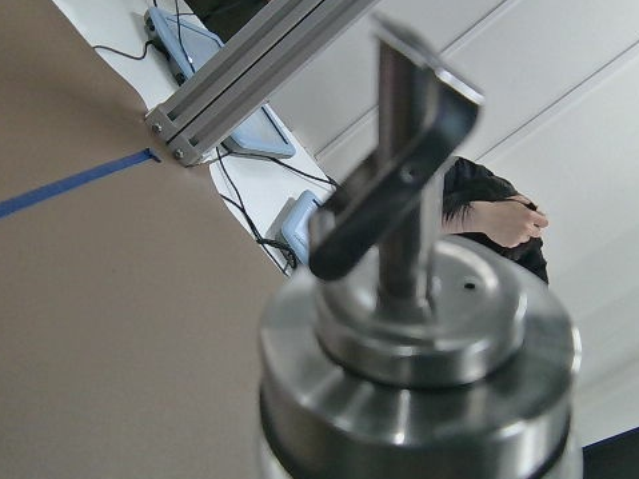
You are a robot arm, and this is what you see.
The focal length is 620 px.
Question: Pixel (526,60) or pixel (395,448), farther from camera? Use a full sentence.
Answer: Of pixel (526,60) and pixel (395,448), the one sitting further away is pixel (526,60).

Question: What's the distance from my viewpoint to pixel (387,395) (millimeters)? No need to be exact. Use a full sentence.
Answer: Seen from the camera, pixel (387,395) lies at a depth of 148 millimetres.

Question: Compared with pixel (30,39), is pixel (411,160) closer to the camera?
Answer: Yes

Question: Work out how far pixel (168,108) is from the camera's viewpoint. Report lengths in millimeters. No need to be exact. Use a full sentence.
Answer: Relative to the camera, pixel (168,108) sits at a depth of 608 millimetres.

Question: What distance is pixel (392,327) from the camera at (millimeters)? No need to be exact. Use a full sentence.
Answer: Measured from the camera, pixel (392,327) is 149 millimetres away.

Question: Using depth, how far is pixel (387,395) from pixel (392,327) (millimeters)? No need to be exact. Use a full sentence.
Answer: Pixel (387,395) and pixel (392,327) are 16 millimetres apart.

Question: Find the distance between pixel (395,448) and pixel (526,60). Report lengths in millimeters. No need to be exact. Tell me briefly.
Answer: Straight-line distance, pixel (395,448) to pixel (526,60): 2388 millimetres.

